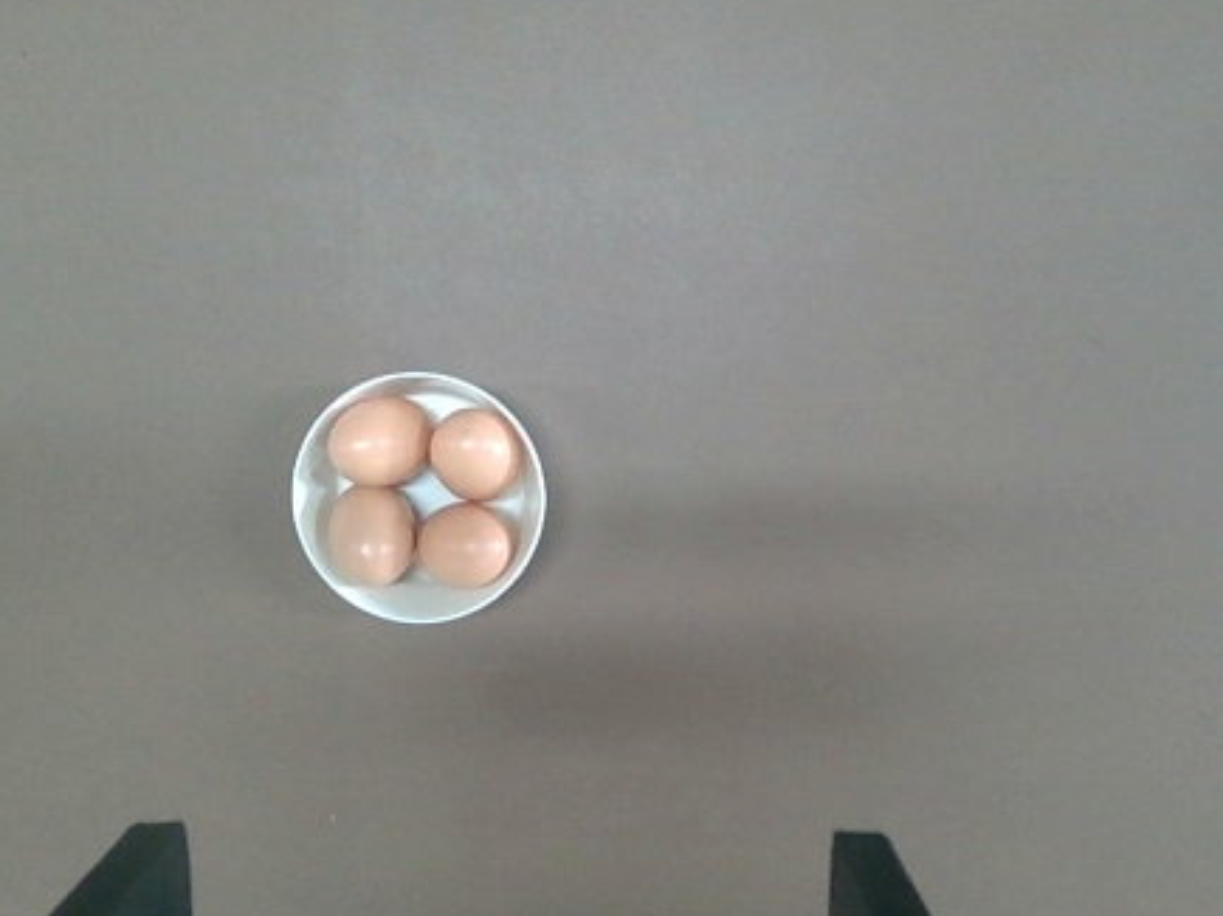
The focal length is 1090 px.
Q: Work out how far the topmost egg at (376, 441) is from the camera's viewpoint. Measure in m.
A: 0.505 m.
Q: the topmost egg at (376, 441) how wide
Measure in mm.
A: 45 mm.
